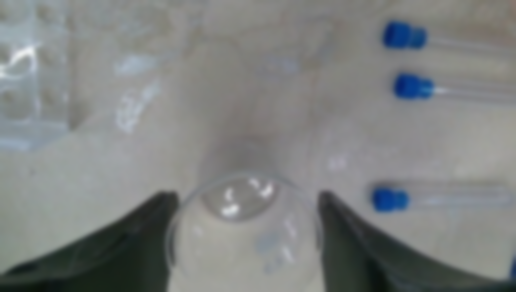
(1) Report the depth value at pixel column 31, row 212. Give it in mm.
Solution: 194
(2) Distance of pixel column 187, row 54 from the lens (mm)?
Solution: 181
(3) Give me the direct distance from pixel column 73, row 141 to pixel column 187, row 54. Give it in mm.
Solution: 74
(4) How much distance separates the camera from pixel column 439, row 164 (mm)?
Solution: 208
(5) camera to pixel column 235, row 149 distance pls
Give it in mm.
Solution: 194
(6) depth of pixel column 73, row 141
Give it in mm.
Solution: 187
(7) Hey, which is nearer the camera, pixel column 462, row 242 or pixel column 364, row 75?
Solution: pixel column 364, row 75
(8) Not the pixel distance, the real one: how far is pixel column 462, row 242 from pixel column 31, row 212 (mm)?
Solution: 252
